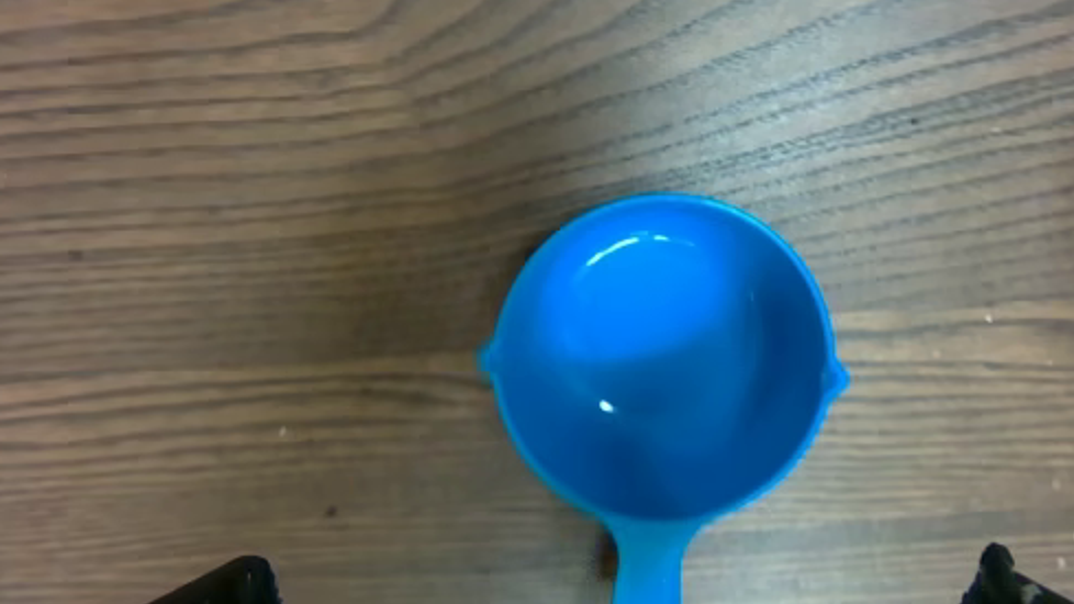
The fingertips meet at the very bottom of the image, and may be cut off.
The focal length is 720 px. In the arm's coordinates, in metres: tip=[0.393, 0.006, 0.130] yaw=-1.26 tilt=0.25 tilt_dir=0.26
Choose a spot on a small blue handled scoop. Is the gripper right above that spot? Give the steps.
Small blue handled scoop: at (662, 365)
Spot straight below the gripper: (623, 366)
Gap right in the image ≈ 0.013 m
Gap up in the image ≈ 0.000 m
Image right, in the arm's axes = (cos(yaw), sin(yaw)) = (cos(-1.26), sin(-1.26)) = (0.306, -0.952)
Image up, in the arm's axes = (-sin(yaw), cos(yaw)) = (0.952, 0.306)
Move = gap right × image right + gap up × image up = 0.013 × (0.306, -0.952) + 0.000 × (0.952, 0.306) = (0.004, -0.012) m
New position = tip + move = (0.393, 0.006) + (0.004, -0.012) = (0.397, -0.006) m
Length of the move = √(0.004² + (-0.012)²) = 0.013 m
Lined up (within 0.02 m)? 0.013 < 0.02, so yes
